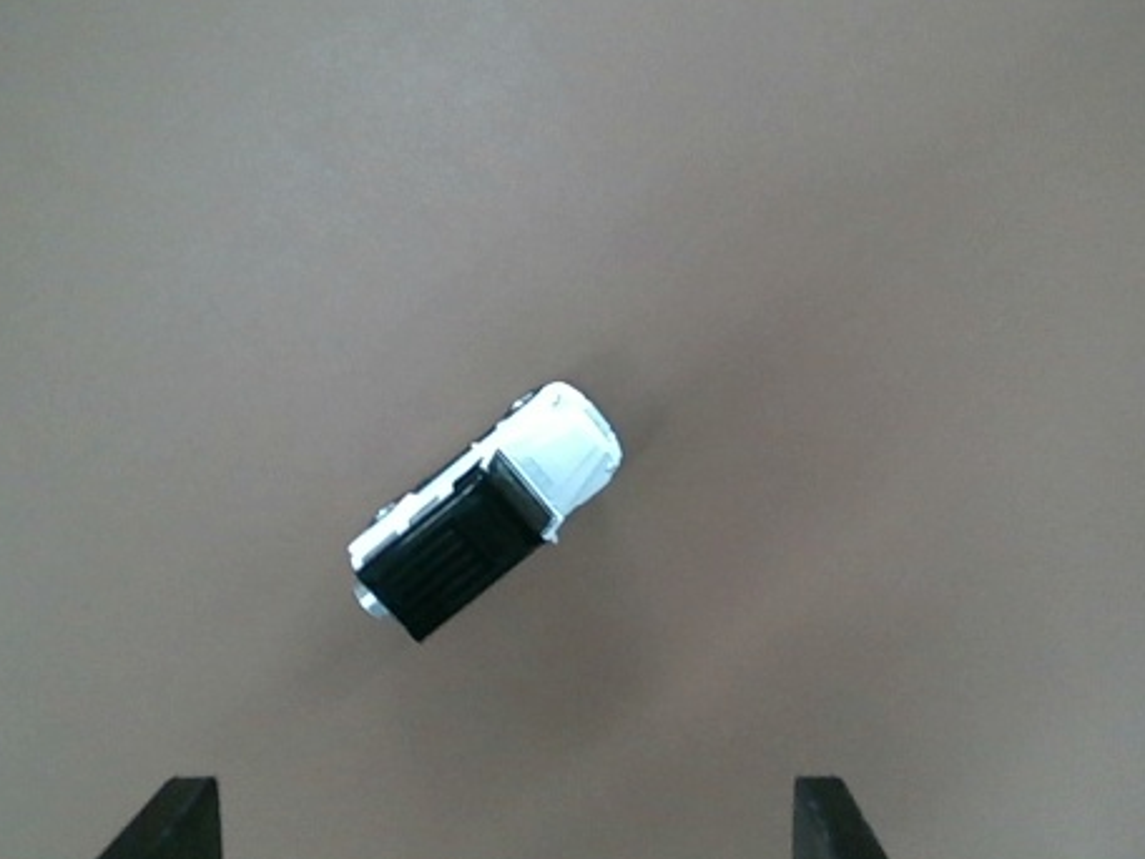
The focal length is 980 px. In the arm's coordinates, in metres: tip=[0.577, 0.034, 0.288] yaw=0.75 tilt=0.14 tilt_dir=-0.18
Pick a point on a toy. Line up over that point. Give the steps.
Toy: pixel (483, 508)
Where the gripper would land: (493, 448)
Gap right in the picture ≈ -0.005 m
Gap up in the picture ≈ -0.021 m
Picture right, in the arm's axes = (cos(yaw), sin(yaw)) = (cos(0.75), sin(0.75)) = (0.732, 0.682)
Picture up, in the arm's axes = (-sin(yaw), cos(yaw)) = (-0.682, 0.732)
Move = gap right × picture right + gap up × picture up = -0.005 × (0.732, 0.682) + (-0.021) × (-0.682, 0.732) = (0.011, -0.019) m
New position = tip + move = (0.577, 0.034) + (0.011, -0.019) = (0.588, 0.015) m
Distance to move = √(0.011² + (-0.019)²) = 0.022 m
Lined up before the move (within 0.02 m)? 0.022 ≥ 0.02, so no
